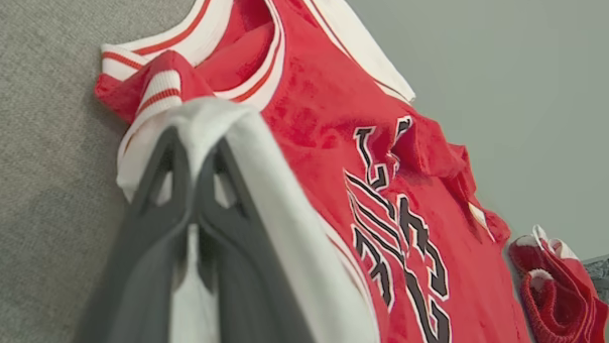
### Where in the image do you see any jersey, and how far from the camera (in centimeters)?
x=323, y=105, 27.8 centimetres

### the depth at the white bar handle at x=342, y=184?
not visible

